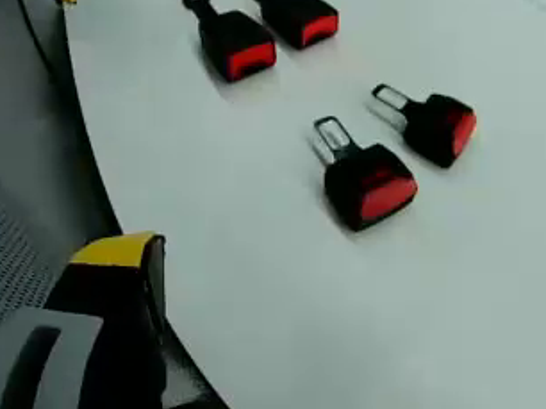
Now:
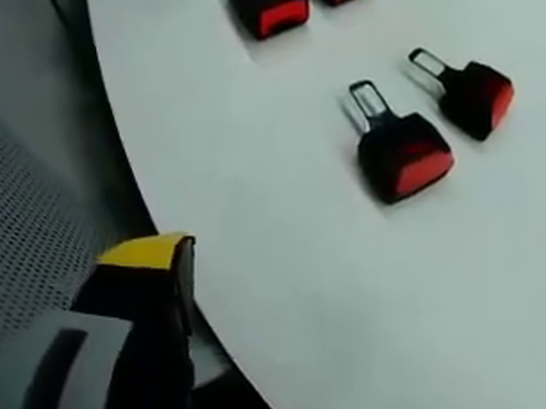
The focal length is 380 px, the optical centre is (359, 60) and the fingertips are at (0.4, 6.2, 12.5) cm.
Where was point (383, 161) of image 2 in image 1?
[348, 190]
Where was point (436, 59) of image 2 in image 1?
[398, 93]
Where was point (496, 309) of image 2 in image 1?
[468, 326]
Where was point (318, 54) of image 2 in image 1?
[286, 94]
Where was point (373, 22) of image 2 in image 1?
[338, 62]
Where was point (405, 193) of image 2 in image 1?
[371, 220]
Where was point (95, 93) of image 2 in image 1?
[77, 136]
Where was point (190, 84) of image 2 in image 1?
[165, 125]
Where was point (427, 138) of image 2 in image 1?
[390, 167]
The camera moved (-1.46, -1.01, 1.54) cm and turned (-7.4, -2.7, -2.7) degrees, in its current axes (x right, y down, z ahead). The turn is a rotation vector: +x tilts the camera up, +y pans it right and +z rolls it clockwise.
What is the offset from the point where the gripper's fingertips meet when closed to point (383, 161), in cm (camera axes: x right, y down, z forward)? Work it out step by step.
Match in image 1: (348, 190)
Lens distortion: too large to triangulate
Depth ≈ 23.0 cm
Right of the camera ≈ 1.4 cm
Down from the camera ≈ 6.3 cm
Offset = (right, down, depth) - fingertips = (1.4, 6.3, 23.0) - (0.4, 6.2, 12.5) = (1.0, 0.1, 10.5) cm
Between the fingers? no
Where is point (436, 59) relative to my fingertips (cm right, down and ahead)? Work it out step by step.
Match in image 1: (398, 93)
Lens distortion: small
Without the rotation = (398, 93) rotated by (7.4, 2.7, 2.7) degrees = (416, 46)
Parallax in x = 416 - 436 = -20 px
Pixels from centre = 416 - 359 = 57 px
Depth = (focal length * move right - pixels from centre * move ahead) / parallax = (380 * (-1.46) - 57 * 1.54) / (-20) = (-554.8 - 87.78) / (-20) = -642.58 / (-20) = 32.1 cm
Right of the camera = (x - centre x) * depth / focal length = (436 - 359) * 32.1 / 380 = 6.5 cm
Down from the camera = (y - centre y) * depth / focal length = (59 - 60) * 32.1 / 380 = -0.1 cm
Offset = (right, down, depth) - fingertips = (6.5, -0.1, 32.1) - (0.4, 6.2, 12.5) = (6.1, -6.3, 19.6) cm
Between the fingers? no
